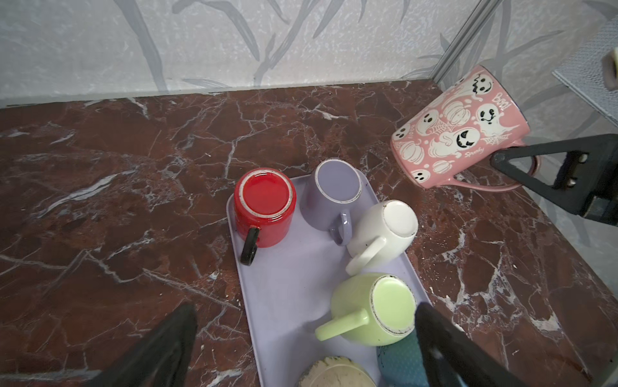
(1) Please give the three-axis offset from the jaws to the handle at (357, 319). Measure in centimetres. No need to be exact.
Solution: About 6 cm to the right, 13 cm down and 9 cm forward.
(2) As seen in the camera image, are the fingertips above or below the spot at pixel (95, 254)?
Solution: The fingertips appear below the spot at pixel (95, 254) in the camera image.
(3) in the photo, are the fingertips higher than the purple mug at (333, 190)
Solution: No.
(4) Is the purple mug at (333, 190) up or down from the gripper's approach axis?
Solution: To aim directly at the purple mug at (333, 190), the end effector must shift, in its own frame, down.
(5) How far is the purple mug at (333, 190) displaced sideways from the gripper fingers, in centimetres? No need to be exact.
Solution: For the purple mug at (333, 190): 4 cm to the right.
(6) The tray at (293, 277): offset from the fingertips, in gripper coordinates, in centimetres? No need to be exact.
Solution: The hand-frame displacement from the fingertips to the tray at (293, 277) is 2 cm to the left, 17 cm down and 18 cm forward.
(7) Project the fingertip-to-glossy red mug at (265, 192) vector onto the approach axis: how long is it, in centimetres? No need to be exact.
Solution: 20 cm or so.
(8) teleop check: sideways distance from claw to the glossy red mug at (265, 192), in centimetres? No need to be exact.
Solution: About 5 cm to the left, I think.
